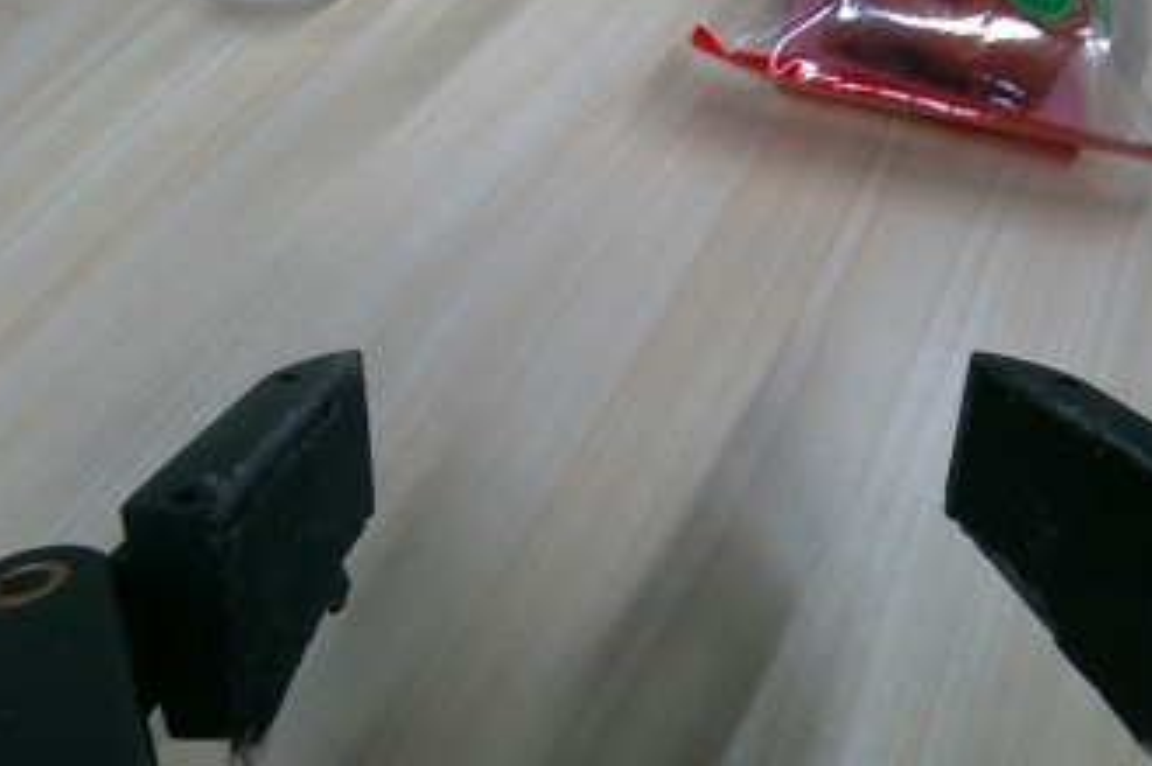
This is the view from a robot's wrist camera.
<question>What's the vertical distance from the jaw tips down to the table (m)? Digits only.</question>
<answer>0.019</answer>
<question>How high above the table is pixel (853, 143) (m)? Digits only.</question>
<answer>0.000</answer>
